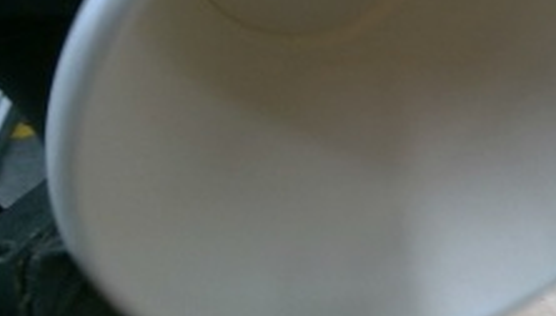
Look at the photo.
Estimate how far from the lens the spot at pixel (28, 106) is.
Answer: 0.430m
Estimate how far from the lens the spot at pixel (1, 164) is.
Answer: 1.163m
Estimate how far from the lens the spot at pixel (13, 124) is.
Answer: 1.204m
Estimate how far from the lens the spot at pixel (522, 314) is.
Answer: 0.181m
